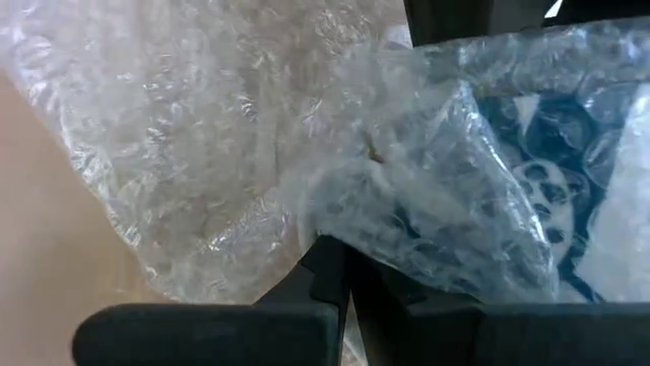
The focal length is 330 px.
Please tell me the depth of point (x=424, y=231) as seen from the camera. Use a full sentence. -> The depth of point (x=424, y=231) is 7.9 cm.
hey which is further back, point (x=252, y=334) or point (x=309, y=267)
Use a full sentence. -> Comparing how far point (x=252, y=334) and point (x=309, y=267) are from the camera, the farther is point (x=309, y=267).
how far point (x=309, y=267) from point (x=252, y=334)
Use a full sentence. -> From point (x=309, y=267) to point (x=252, y=334) it is 3.6 cm.
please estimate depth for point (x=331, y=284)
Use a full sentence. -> Point (x=331, y=284) lies at roughly 6.5 cm from the camera.
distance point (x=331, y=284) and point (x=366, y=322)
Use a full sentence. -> Going straight from point (x=331, y=284) to point (x=366, y=322) covers 2.6 cm.
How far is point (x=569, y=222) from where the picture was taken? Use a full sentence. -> As far as I can tell, point (x=569, y=222) is 7.2 cm from the camera.
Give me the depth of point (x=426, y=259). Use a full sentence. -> Point (x=426, y=259) appears at a camera distance of 7.9 cm.
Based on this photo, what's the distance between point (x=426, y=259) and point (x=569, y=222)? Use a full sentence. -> The segment joining point (x=426, y=259) and point (x=569, y=222) has a length of 3.2 cm.
